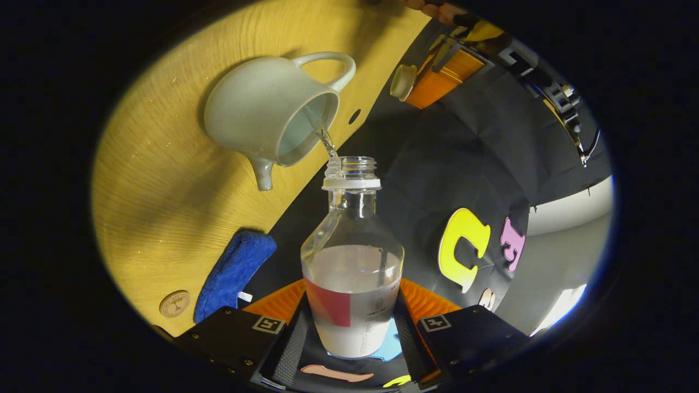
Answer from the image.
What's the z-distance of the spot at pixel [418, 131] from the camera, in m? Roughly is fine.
0.55m.
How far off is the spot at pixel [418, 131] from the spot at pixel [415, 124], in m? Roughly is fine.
0.03m.
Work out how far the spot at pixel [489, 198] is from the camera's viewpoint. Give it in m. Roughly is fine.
0.59m.
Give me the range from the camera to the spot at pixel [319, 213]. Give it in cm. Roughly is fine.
46cm.
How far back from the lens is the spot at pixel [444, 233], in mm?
485mm.
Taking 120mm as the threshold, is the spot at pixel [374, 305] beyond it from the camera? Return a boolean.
False
